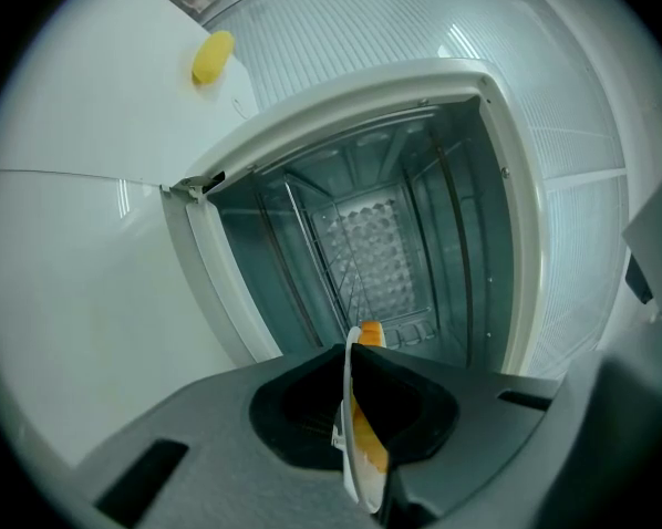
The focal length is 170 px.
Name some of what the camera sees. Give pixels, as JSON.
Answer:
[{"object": "white plate", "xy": [352, 455]}]

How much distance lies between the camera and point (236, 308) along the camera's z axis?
0.398 ft

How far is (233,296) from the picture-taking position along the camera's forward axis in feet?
0.396

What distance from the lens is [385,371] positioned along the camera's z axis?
0.220 feet

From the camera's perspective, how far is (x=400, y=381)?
0.058m
